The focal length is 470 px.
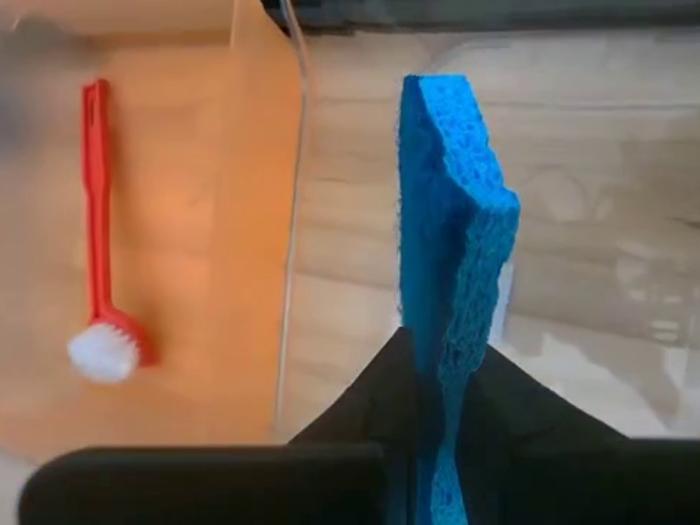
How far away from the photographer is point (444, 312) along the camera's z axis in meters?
0.07

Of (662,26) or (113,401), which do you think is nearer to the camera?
(662,26)

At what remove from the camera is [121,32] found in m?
0.30

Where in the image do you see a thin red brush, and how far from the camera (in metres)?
[99,239], 0.311 metres

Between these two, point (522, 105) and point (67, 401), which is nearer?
point (522, 105)

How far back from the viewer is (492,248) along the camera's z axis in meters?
0.07

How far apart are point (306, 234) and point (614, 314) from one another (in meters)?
0.16

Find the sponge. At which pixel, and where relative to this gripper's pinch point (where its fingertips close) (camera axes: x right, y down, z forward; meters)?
(454,219), offset (-0.004, -0.026, -0.040)

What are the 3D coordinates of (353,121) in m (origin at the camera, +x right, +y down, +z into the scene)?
(0.002, -0.075, 0.252)

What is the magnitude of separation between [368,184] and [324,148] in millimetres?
33

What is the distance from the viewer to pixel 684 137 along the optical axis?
186 mm

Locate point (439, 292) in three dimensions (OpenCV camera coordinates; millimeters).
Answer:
(15, 5, 76)

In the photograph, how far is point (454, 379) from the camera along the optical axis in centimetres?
7.9

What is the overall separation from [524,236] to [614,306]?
0.165 feet

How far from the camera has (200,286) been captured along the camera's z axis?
305 mm

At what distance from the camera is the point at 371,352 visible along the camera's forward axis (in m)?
0.26

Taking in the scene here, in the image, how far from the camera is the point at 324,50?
0.26m

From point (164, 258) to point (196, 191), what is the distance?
51mm

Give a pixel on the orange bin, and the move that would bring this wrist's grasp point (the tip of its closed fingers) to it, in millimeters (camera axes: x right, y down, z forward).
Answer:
[203,219], offset (-109, -46, 193)

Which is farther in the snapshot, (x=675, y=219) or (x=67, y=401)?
(x=67, y=401)
